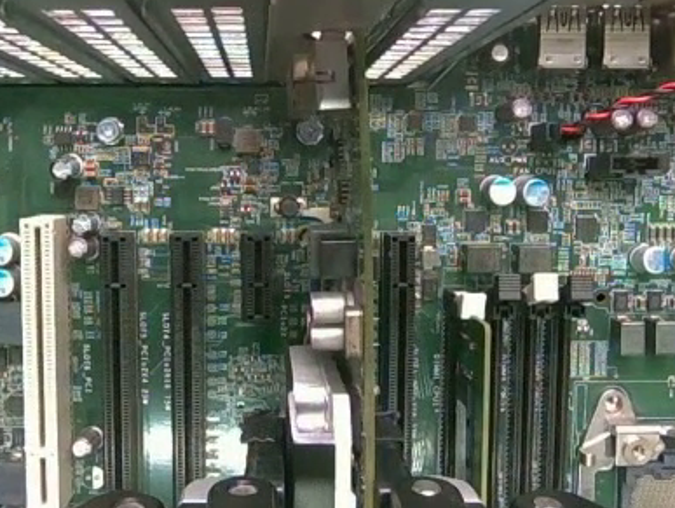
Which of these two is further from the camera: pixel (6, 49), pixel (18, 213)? Pixel (18, 213)
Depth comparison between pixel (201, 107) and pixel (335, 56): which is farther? Pixel (201, 107)
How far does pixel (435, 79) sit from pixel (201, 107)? 68 mm
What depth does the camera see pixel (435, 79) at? 197 mm
